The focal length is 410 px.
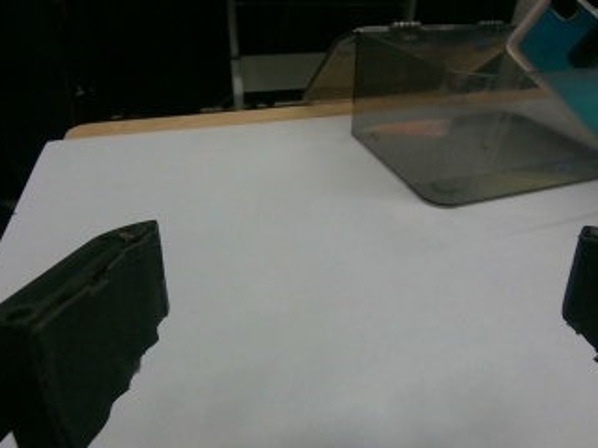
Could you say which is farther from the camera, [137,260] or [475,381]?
[475,381]

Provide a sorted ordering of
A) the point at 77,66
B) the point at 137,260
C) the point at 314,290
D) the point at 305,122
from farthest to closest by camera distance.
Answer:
1. the point at 77,66
2. the point at 305,122
3. the point at 314,290
4. the point at 137,260

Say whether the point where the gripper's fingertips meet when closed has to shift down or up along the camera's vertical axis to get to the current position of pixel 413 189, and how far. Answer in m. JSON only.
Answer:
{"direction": "up", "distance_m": 0.035}

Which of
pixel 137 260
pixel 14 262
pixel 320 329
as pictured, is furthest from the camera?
pixel 14 262

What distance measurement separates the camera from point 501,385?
0.584ft

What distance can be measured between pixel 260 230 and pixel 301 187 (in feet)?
0.210

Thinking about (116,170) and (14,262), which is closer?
(14,262)

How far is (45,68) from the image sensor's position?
1.102m

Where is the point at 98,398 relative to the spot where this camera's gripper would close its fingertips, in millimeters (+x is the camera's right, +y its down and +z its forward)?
(-50, 21, -44)

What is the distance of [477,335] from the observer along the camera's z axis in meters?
0.202

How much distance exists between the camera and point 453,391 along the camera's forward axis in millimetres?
177

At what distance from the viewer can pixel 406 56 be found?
29.3 cm

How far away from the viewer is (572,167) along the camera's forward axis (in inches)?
12.45

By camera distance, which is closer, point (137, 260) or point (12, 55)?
point (137, 260)

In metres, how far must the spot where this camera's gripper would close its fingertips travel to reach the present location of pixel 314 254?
0.144

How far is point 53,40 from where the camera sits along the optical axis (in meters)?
1.074

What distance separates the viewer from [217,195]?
1.037ft

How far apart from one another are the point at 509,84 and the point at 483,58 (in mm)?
213

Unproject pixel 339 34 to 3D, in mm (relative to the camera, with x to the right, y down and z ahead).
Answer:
(183, -854, 1814)

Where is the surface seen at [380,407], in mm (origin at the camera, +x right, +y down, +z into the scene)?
(35, 79, 172)

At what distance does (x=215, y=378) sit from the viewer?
7.31 inches

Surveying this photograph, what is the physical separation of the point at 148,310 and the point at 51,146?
0.375 meters

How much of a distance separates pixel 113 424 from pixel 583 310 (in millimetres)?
174

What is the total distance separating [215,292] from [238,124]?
282 mm

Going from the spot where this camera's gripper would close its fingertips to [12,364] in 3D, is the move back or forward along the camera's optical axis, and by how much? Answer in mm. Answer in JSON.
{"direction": "back", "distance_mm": 55}

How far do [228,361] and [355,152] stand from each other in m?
0.244

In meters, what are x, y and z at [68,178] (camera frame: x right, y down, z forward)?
(-0.185, -0.037, 0.338)
